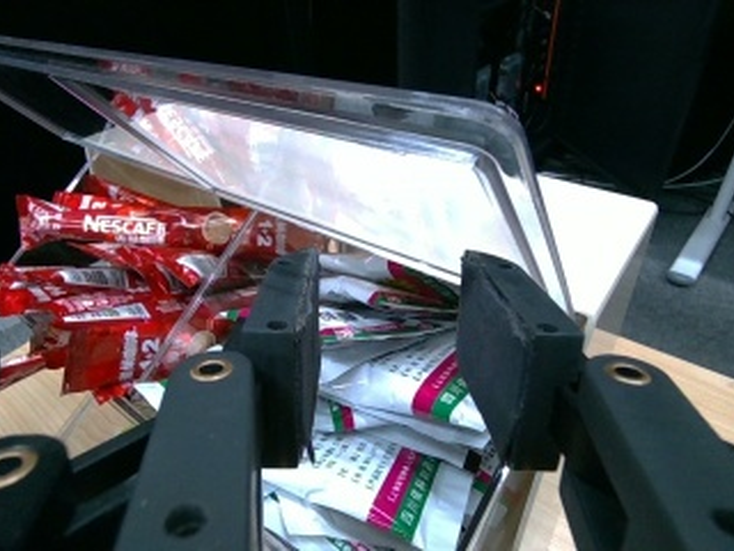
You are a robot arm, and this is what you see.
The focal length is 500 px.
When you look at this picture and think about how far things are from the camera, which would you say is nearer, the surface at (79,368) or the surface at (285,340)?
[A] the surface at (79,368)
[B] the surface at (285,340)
B
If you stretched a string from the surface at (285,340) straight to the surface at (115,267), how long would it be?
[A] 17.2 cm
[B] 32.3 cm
A
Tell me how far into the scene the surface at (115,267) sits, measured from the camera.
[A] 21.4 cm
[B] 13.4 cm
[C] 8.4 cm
A
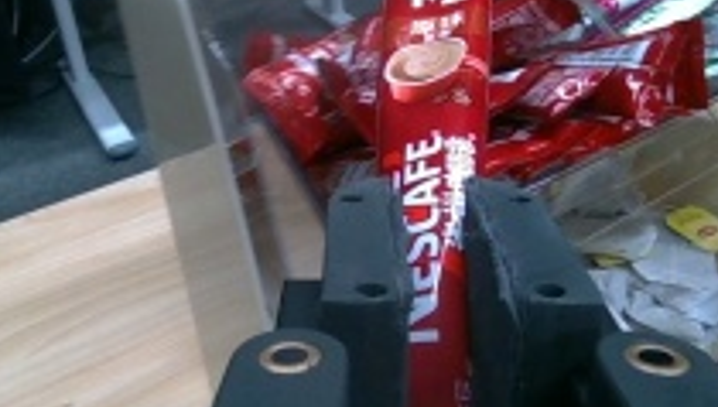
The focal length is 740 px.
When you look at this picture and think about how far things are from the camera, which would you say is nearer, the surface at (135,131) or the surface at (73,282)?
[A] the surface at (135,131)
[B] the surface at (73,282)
B
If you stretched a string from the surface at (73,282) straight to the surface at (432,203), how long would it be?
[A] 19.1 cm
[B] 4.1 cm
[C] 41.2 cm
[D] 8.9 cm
C
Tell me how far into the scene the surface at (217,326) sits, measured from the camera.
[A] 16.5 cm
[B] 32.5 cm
B
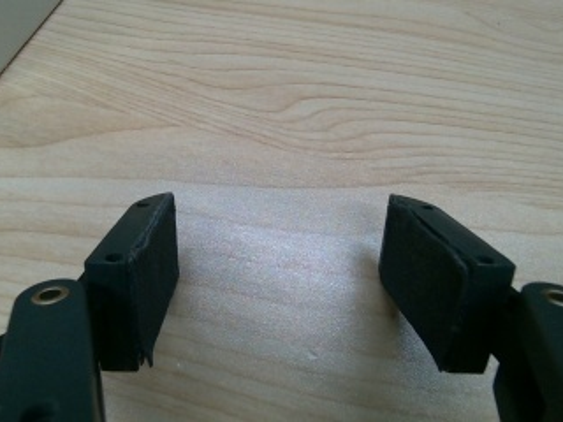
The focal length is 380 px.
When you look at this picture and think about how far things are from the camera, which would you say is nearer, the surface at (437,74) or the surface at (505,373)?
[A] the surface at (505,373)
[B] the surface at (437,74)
A
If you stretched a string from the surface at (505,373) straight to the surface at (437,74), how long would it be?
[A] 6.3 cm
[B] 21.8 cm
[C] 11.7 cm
C
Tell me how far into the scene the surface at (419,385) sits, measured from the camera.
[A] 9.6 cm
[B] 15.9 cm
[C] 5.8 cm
A
